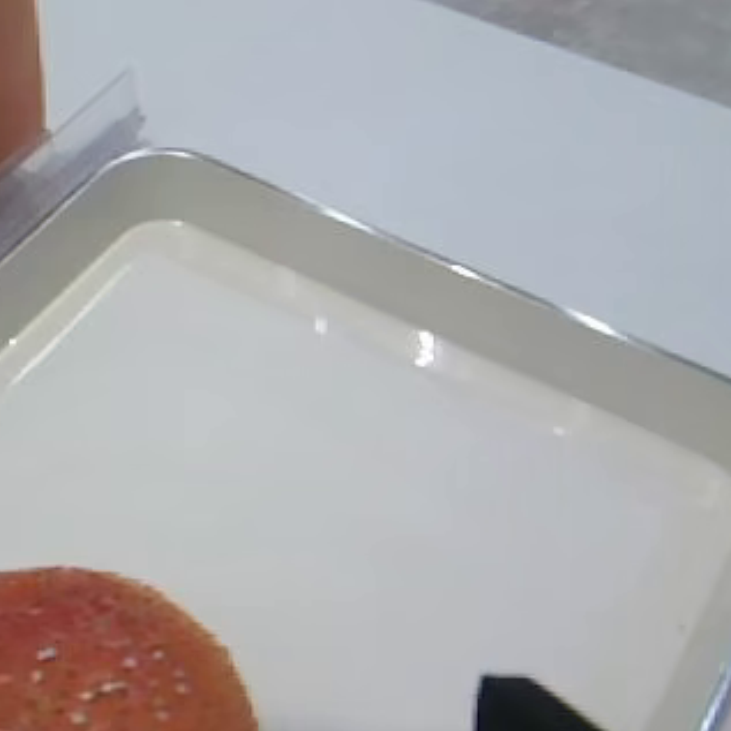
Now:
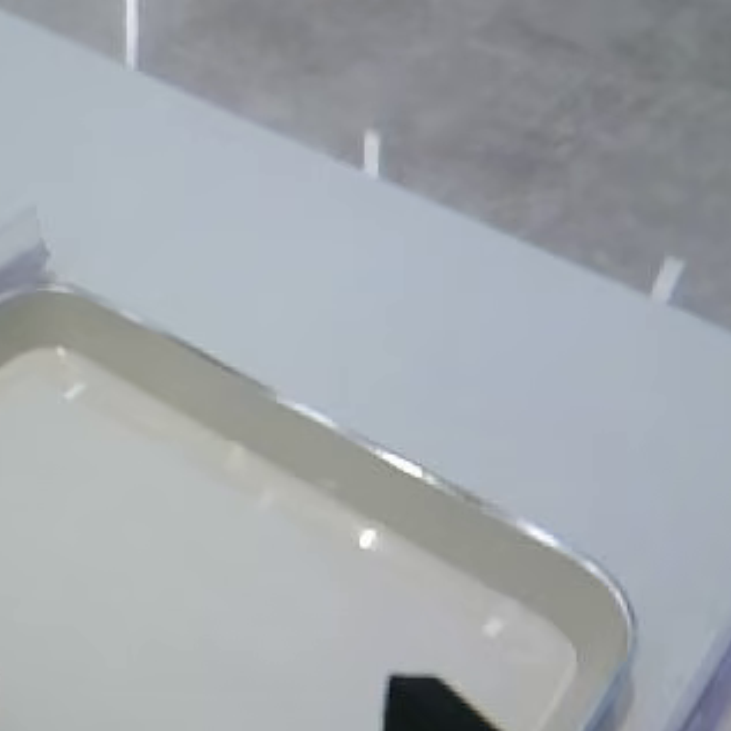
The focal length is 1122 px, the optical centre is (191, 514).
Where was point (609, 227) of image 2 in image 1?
[721, 53]
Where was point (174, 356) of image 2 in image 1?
[297, 217]
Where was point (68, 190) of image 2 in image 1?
[148, 53]
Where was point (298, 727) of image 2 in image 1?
[476, 586]
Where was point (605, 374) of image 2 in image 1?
out of view
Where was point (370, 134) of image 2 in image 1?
out of view
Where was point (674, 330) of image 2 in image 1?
out of view
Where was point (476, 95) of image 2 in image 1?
out of view
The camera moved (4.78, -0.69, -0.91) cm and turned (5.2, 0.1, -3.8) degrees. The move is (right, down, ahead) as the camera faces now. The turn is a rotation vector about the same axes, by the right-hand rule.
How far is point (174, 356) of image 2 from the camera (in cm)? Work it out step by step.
In image 1: (297, 217)
Lens distortion: small
Corrected for the turn = (297, 217) rotated by (-5.2, -0.1, 3.8) degrees = (309, 331)
Parallax in x = 309 - 174 = 135 px
Pixels from centre = 309 - 191 = 118 px
Depth = (focal length * move right - pixels from centre * move ahead) / parallax = (1122 * 4.78 - 118 * (-0.91)) / 135 = (5363.16 - (-107.38)) / 135 = 5470.54 / 135 = 40.5 cm
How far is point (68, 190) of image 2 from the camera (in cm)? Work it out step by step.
In image 1: (148, 53)
Lens distortion: small
Corrected for the turn = (148, 53) rotated by (-5.2, -0.1, 3.8) degrees = (174, 166)
Parallax in x = 174 - 68 = 106 px
Pixels from centre = 174 - 191 = -17 px
Depth = (focal length * move right - pixels from centre * move ahead) / parallax = (1122 * 4.78 - (-17) * (-0.91)) / 106 = (5363.16 - 15.47) / 106 = 5347.69 / 106 = 50.4 cm
